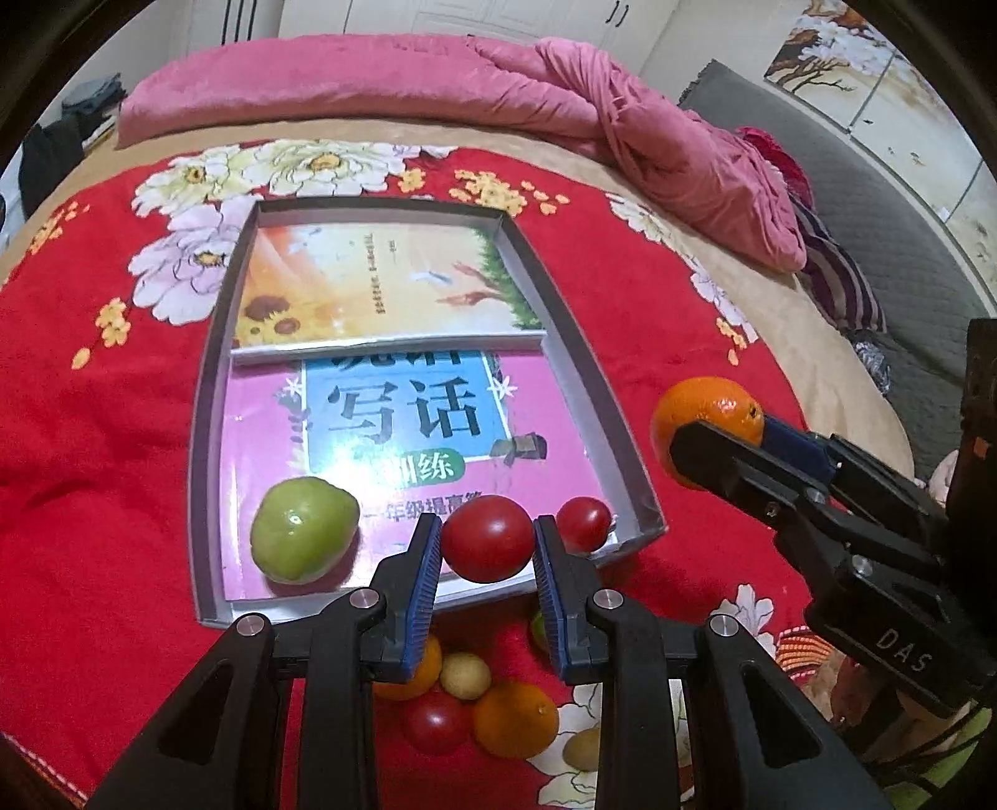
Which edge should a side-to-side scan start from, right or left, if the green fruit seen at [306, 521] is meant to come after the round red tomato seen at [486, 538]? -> Right.
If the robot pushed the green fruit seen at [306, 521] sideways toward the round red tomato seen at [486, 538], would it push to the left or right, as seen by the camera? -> Right.
